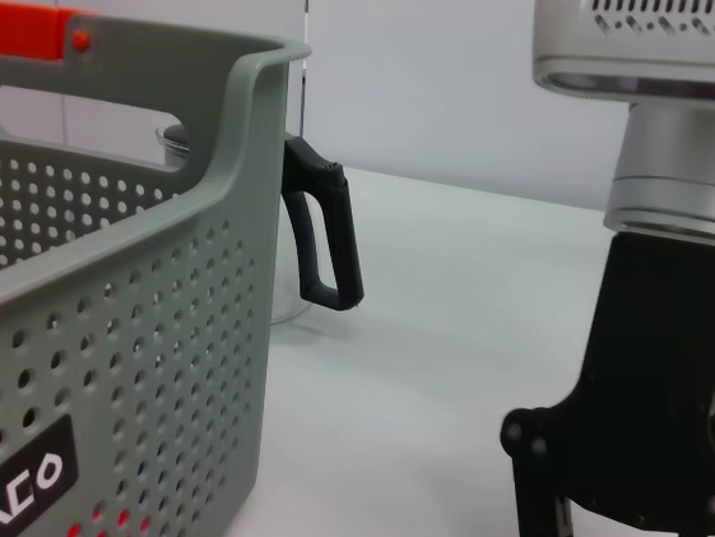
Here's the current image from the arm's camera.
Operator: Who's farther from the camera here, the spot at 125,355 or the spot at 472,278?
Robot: spot at 472,278
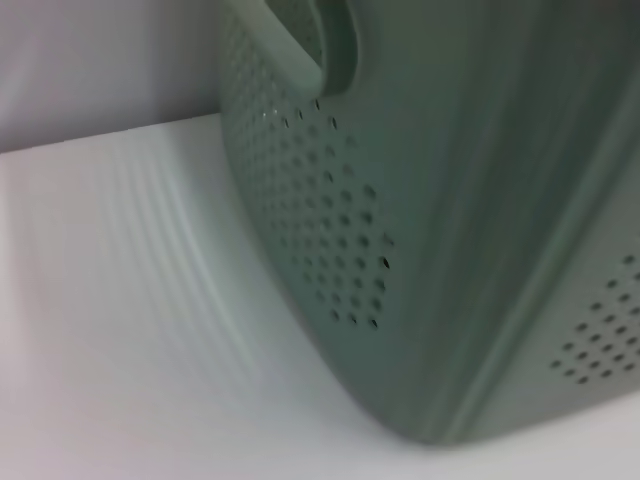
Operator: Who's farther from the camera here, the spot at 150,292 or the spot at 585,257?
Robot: spot at 150,292
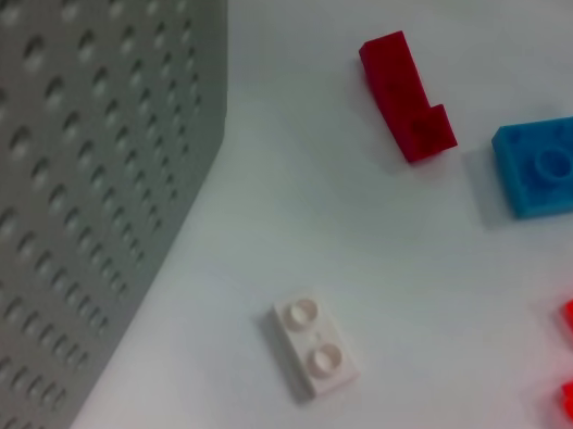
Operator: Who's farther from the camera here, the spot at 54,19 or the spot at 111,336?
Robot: spot at 111,336
